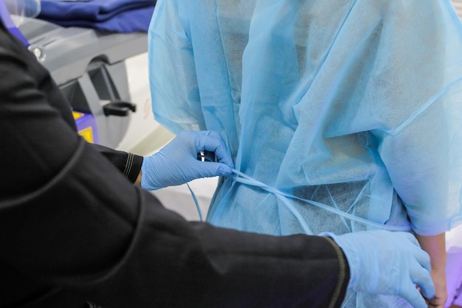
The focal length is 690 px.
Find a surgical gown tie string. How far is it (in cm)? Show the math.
Pixel: (318, 204)
Edge pixels: (229, 176), (409, 230)
Size in pixels = √((409 - 229)² + (230 - 176)²) = 188 px
Physical size ≈ 31.9 cm
Depth = focal length × physical size / size in pixels = 690 × 31.9 / 188 = 117.1 cm
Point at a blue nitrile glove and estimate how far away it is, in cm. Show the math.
Pixel: (185, 160)
Edge pixels: (142, 174), (226, 148)
Size in pixels = √((226 - 142)² + (174 - 148)²) = 88 px
Physical size ≈ 16.2 cm
Depth = focal length × physical size / size in pixels = 690 × 16.2 / 88 = 127.0 cm
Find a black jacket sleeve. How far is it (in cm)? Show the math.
Pixel: (122, 161)
Edge pixels: (91, 144), (139, 171)
Size in pixels = √((139 - 91)² + (171 - 144)²) = 55 px
Physical size ≈ 10.2 cm
Depth = focal length × physical size / size in pixels = 690 × 10.2 / 55 = 128.0 cm
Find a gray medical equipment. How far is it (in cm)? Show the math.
Pixel: (88, 73)
Edge pixels: (32, 18), (127, 128)
Size in pixels = √((127 - 32)² + (128 - 18)²) = 145 px
Physical size ≈ 36.8 cm
Depth = focal length × physical size / size in pixels = 690 × 36.8 / 145 = 175.1 cm
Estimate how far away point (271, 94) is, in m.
1.115
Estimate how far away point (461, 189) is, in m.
1.086
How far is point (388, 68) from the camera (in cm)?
97.9
